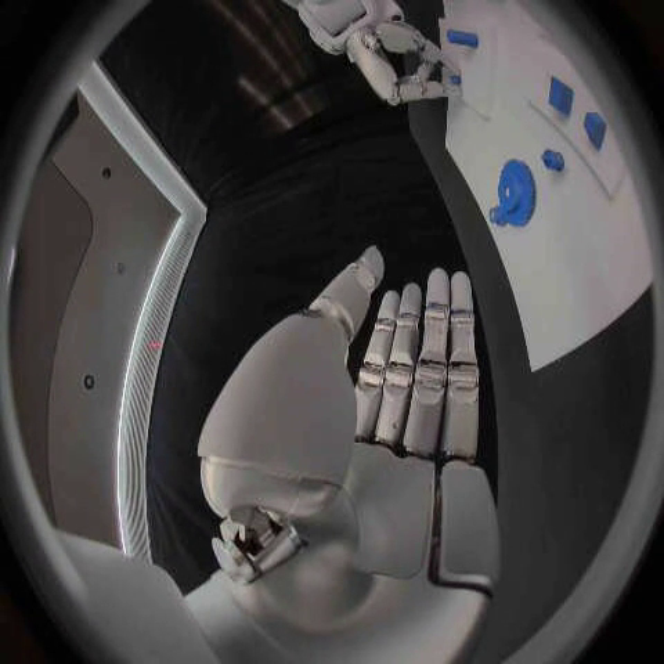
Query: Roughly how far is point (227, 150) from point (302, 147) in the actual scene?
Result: 652 mm
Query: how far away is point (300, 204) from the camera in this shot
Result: 1053 mm
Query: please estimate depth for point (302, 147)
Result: 1130 mm
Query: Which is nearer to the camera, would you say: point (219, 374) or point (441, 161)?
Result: point (441, 161)
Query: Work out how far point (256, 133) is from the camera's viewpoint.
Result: 1037 mm
